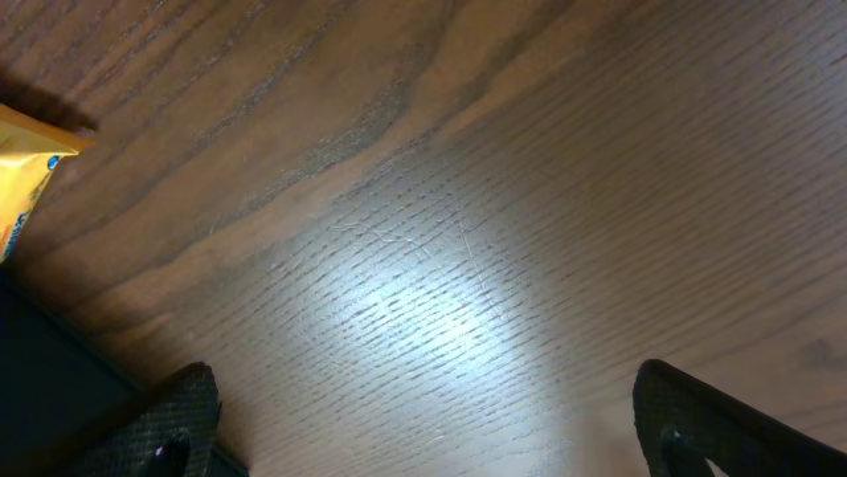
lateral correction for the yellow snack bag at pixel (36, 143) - Left.
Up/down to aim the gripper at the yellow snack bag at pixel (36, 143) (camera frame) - Up.
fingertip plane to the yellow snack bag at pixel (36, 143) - 6.9 cm.
